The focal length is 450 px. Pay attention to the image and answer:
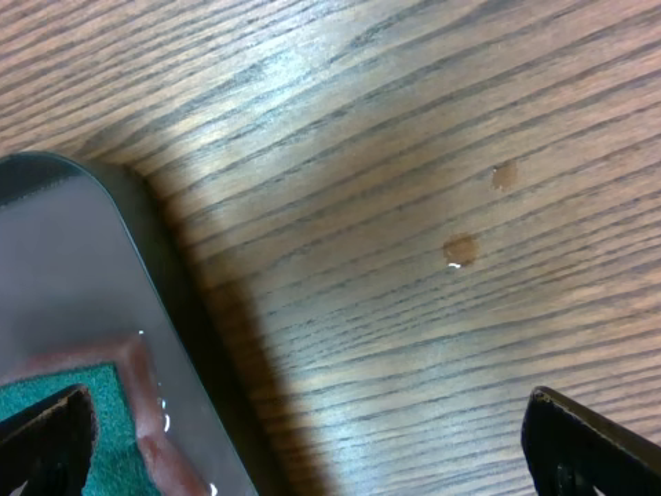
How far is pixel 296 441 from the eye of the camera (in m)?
0.198

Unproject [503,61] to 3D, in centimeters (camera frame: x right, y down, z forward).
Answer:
(5.9, -6.3, 15.4)

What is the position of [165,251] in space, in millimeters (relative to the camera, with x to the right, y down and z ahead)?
(-59, 1, 158)

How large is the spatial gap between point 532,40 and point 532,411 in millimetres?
121

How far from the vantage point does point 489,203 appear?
167 millimetres

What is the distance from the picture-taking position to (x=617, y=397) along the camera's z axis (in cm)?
18.9

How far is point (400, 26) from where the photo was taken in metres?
0.151

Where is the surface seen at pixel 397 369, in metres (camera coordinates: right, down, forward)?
(0.027, 0.051, 0.188)

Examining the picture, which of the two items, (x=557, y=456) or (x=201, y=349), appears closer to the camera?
(x=557, y=456)

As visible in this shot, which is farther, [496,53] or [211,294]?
[211,294]

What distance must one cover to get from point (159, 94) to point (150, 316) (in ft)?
0.285

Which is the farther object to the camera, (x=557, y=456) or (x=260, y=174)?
(x=260, y=174)

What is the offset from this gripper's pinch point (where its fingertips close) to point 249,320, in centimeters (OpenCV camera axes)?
(-2.8, -0.5, 8.7)

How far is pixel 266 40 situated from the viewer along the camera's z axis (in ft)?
0.501

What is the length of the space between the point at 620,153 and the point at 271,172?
0.124 m

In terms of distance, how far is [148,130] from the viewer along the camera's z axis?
16.2 centimetres

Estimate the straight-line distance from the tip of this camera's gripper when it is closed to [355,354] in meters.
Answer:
0.093

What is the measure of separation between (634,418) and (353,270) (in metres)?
0.134

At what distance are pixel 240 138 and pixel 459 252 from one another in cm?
9.3

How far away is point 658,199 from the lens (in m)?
0.166

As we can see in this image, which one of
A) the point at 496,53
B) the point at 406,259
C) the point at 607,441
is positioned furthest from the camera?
the point at 406,259

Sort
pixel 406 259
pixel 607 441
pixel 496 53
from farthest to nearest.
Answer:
pixel 406 259
pixel 496 53
pixel 607 441

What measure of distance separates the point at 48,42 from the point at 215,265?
0.100 metres

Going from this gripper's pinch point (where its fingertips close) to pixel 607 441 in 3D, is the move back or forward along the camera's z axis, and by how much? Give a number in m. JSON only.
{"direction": "back", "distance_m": 0.023}

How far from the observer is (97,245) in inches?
6.72

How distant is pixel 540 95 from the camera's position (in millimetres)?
157

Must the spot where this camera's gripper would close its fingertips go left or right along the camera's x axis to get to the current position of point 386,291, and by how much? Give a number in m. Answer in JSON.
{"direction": "right", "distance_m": 0.027}
